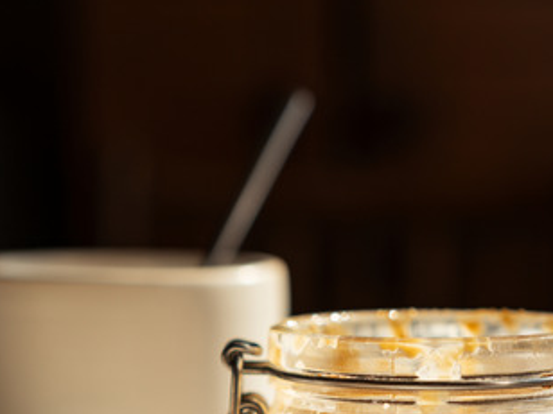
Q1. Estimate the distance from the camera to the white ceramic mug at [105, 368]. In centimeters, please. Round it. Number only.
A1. 50

